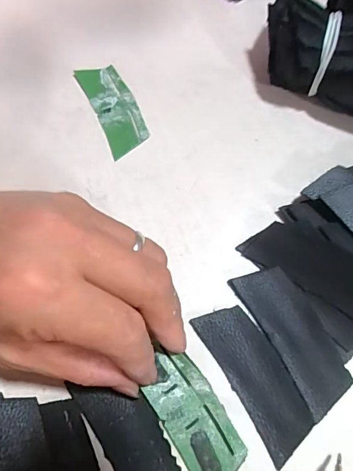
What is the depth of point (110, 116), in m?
0.26
